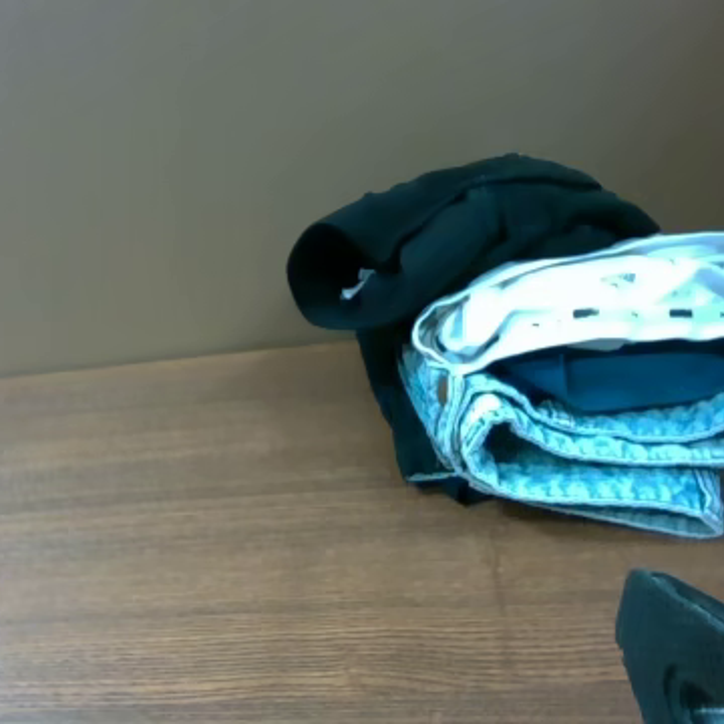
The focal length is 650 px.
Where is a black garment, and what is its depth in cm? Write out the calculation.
Position in the image: (668, 373)
Edge pixels: (633, 344), (637, 408)
Size in pixels = √((637 − 633)² + (408 − 344)²) = 64 px
True size ≈ 3.6 cm
Distance = focal length × true size ÷ size in pixels = 650 × 3.6 ÷ 64 = 36.6 cm
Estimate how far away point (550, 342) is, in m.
0.346
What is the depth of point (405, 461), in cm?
41.8
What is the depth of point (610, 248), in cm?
37.8
